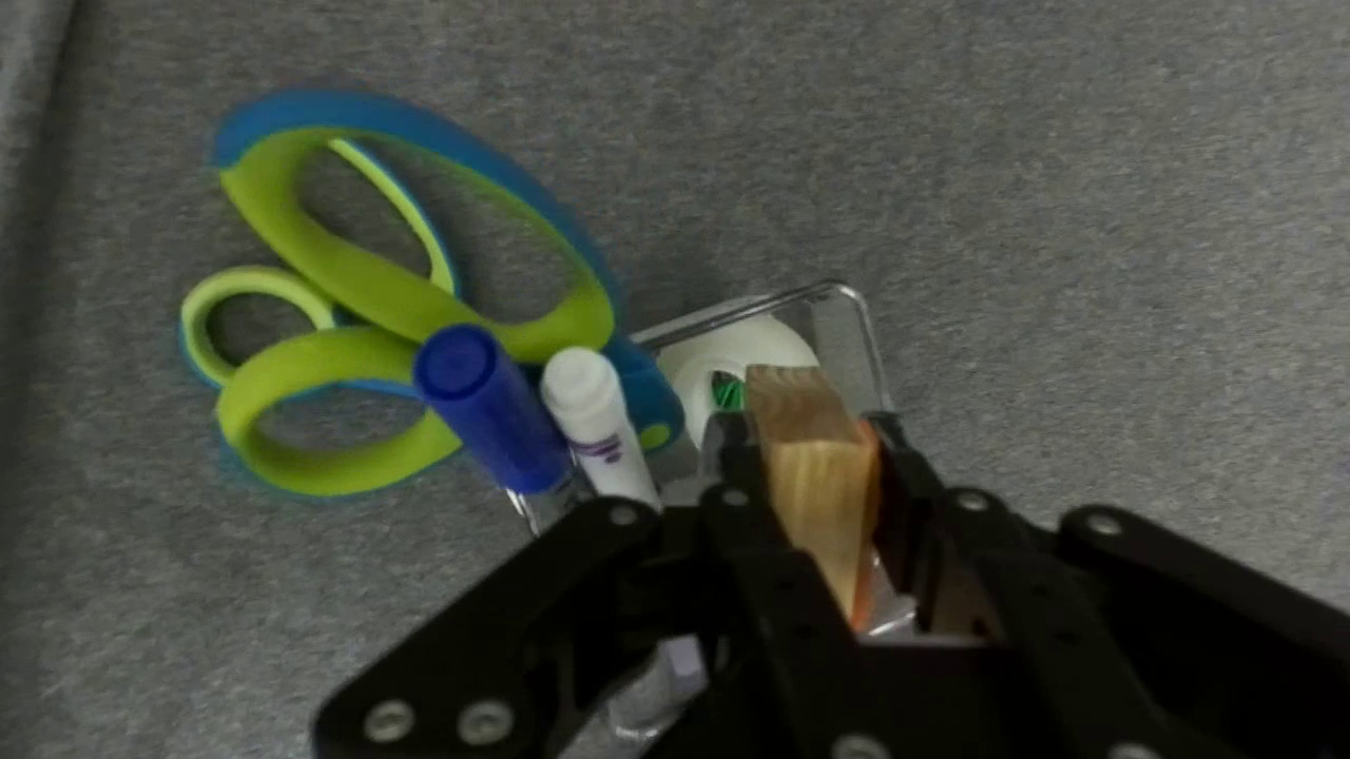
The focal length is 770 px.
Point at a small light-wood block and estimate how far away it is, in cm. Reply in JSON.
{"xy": [817, 446], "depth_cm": 14.5}
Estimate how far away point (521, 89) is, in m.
0.247
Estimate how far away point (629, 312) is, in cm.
26.8
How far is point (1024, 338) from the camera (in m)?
0.308
